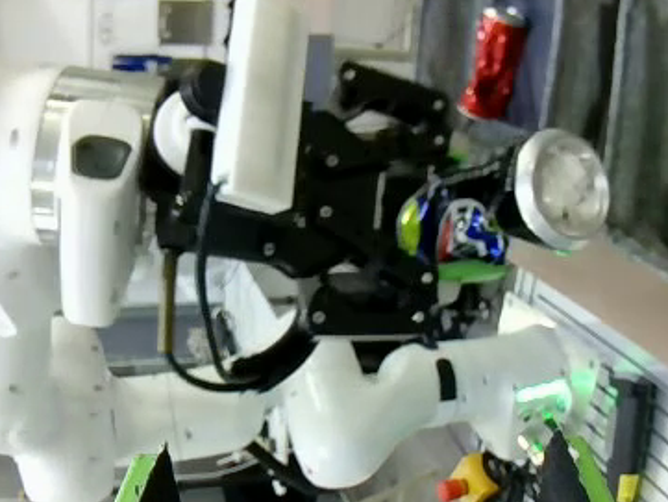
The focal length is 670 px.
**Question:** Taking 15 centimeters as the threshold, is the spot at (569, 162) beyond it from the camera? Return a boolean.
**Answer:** true

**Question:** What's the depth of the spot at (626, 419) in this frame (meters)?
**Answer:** 0.749

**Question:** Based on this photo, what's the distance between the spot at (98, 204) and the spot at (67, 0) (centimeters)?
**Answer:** 603.9

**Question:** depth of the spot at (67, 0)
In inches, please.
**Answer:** 212.7

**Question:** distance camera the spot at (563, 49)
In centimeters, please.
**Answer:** 57.2

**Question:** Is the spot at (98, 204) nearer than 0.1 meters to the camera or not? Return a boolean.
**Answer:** false

